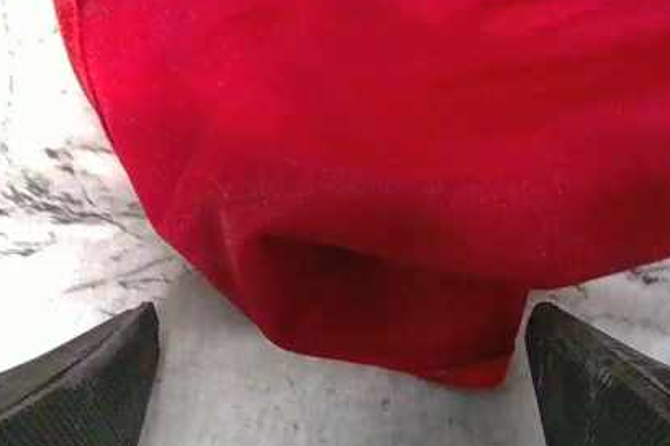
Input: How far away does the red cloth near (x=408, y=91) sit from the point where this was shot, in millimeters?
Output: That's 138 millimetres.
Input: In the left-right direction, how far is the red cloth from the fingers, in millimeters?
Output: 18 millimetres right.
